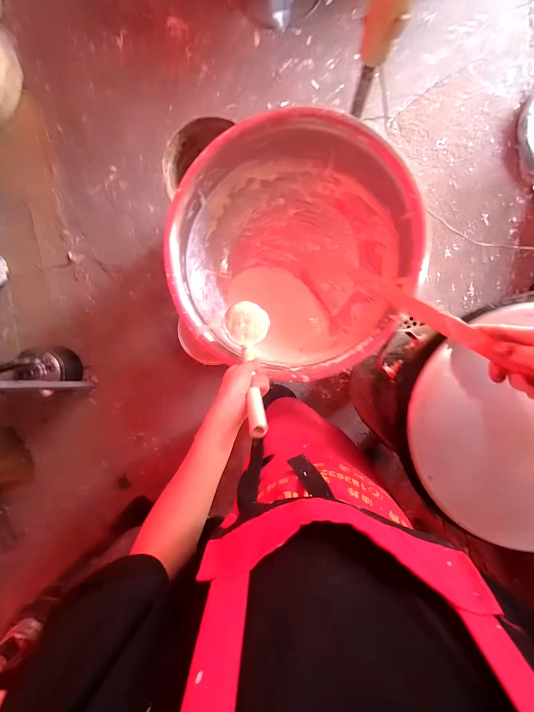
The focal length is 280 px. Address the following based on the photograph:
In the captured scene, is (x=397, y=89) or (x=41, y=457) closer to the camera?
(x=397, y=89)

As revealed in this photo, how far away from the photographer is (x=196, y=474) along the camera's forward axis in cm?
35.8

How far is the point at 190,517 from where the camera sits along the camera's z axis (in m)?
0.35

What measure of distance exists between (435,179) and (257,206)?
969 mm

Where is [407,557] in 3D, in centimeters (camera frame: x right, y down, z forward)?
(10.8, 15.5, 21.6)

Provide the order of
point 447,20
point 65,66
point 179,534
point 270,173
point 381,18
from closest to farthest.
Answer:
point 179,534 → point 381,18 → point 270,173 → point 447,20 → point 65,66

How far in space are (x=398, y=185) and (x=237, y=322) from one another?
406mm

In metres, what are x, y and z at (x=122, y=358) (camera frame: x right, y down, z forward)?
(-0.695, 0.010, 1.353)

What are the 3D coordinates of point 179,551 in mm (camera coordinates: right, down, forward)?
(-103, 228, 329)

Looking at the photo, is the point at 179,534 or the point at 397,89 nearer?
the point at 179,534

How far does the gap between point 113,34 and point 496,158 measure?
1.80 m

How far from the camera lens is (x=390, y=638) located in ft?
0.59

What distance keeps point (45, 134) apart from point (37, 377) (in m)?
1.13

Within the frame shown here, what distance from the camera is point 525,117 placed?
115.0 cm

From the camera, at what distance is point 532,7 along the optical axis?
117.5cm

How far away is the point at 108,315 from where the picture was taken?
4.361 feet

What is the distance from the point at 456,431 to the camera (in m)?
0.44

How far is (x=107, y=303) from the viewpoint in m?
1.32

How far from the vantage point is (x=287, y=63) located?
48.68 inches

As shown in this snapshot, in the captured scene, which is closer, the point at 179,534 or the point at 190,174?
the point at 179,534

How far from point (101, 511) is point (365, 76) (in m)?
1.71

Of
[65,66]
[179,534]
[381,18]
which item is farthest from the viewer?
[65,66]

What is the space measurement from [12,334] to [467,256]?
2118 millimetres
